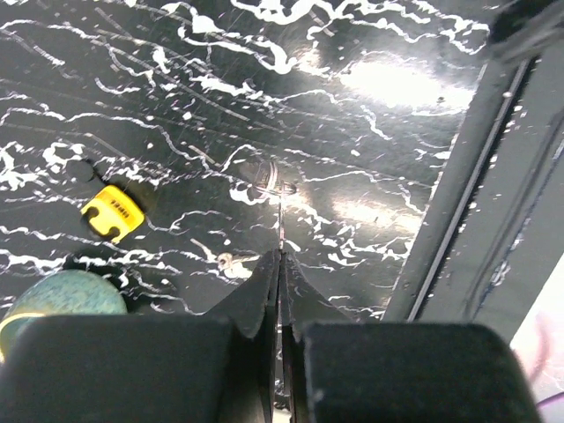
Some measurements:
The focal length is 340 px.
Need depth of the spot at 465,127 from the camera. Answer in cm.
33.3 cm
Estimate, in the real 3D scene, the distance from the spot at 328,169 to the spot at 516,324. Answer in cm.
29.9 cm
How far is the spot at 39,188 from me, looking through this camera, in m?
0.356 m
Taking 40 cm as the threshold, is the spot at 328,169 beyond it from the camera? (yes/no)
No
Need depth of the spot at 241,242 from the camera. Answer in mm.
375 mm
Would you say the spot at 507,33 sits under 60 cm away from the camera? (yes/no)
Yes
